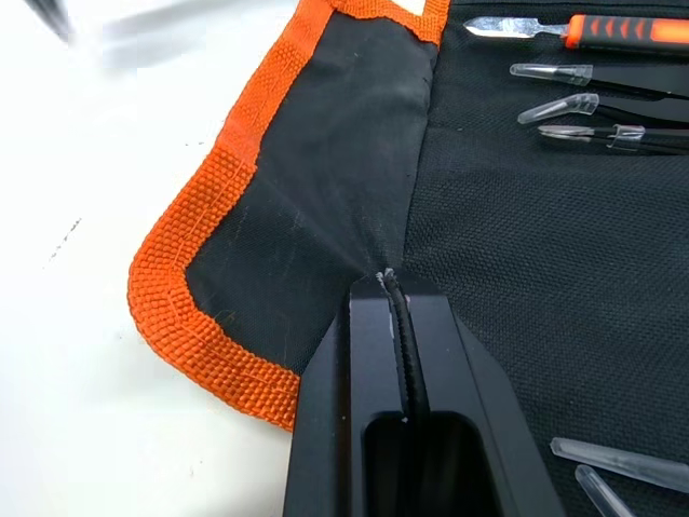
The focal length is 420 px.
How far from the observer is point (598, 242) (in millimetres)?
104

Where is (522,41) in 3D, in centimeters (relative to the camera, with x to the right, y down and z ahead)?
(6.3, -7.7, 14.9)

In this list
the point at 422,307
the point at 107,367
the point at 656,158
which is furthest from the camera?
the point at 656,158

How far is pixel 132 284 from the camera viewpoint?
9.5 centimetres

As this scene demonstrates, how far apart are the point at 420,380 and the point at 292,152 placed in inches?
3.21

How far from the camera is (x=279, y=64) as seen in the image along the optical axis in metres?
0.141

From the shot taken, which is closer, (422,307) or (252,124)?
(422,307)

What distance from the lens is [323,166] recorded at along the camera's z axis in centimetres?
12.1

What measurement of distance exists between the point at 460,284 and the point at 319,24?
0.111 metres

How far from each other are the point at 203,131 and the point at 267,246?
58 mm

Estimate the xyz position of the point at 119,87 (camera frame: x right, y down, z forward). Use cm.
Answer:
(-8.3, -6.3, 15.6)

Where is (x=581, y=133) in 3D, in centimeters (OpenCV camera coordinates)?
(7.1, -3.8, 12.6)

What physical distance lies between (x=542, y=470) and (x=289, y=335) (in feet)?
0.186

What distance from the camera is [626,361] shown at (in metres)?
0.089

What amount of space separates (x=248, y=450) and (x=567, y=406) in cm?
6.5

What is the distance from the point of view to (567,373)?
0.292ft

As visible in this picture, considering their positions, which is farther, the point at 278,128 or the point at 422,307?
the point at 278,128

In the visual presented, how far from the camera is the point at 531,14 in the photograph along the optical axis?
15.5 cm

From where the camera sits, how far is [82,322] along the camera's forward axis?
10.3 cm

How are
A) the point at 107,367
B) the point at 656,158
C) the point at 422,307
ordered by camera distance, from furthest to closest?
1. the point at 656,158
2. the point at 107,367
3. the point at 422,307

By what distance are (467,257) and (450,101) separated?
66 millimetres

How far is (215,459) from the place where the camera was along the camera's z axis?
8.6 centimetres
